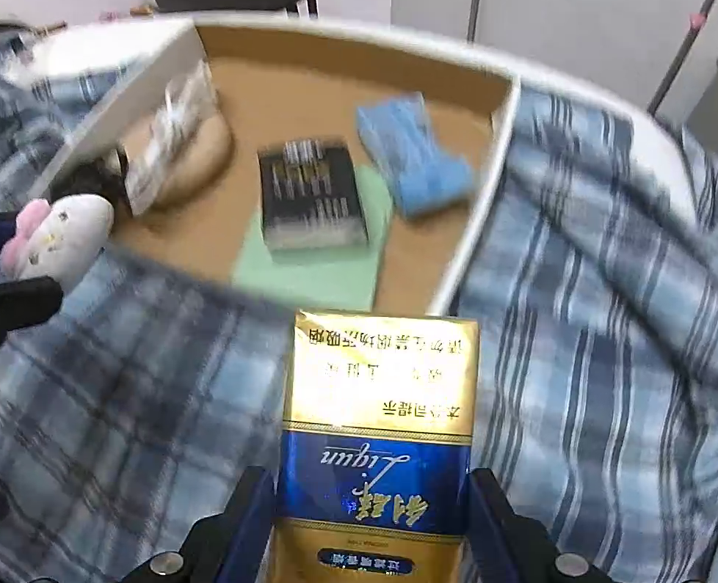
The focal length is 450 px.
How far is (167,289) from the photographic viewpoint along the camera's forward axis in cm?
24.6

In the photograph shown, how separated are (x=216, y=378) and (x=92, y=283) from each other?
0.367ft

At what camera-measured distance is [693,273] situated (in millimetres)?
207

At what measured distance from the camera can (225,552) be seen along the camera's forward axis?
0.243ft

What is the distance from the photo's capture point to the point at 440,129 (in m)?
0.288

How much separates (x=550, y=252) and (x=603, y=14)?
3.802 ft

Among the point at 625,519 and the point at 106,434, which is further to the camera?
the point at 106,434

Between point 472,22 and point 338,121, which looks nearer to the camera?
point 338,121

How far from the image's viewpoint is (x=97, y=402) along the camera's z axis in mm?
217

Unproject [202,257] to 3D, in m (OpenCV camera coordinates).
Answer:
(-0.091, -0.022, 0.253)

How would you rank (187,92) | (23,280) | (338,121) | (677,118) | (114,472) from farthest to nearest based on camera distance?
(677,118) > (338,121) > (187,92) > (114,472) > (23,280)

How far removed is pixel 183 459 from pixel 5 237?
0.139 m

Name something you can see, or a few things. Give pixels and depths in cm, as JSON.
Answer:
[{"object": "blue plaid shirt", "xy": [622, 283], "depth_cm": 22.6}, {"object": "box", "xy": [483, 195], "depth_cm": 22.7}]

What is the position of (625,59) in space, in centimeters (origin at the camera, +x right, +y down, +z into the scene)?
(75.1, -70.9, 101.6)

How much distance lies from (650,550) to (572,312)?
13.9cm

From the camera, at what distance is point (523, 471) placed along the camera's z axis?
0.196m

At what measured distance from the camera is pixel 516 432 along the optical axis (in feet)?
0.668

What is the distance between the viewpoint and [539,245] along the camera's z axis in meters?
0.259
